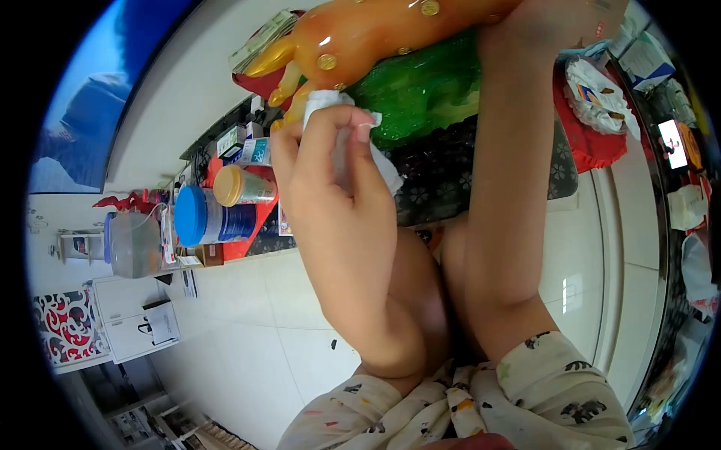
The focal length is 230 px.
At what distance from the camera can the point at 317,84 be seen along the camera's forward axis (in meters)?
0.131

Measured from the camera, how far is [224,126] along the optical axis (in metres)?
0.535

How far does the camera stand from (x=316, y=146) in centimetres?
11.5

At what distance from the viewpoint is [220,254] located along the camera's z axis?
1.783 ft

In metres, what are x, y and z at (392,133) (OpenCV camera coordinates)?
(0.011, -0.073, 0.157)

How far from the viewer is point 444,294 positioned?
34.7 centimetres

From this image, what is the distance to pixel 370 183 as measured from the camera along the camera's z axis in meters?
0.133

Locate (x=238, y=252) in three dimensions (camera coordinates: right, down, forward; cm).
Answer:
(-37.7, 5.0, 54.5)

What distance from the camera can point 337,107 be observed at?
12.0 centimetres

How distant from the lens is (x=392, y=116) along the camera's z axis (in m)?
0.151

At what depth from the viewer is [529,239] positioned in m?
0.169

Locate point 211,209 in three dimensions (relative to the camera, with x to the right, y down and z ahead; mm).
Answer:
(-331, -51, 373)
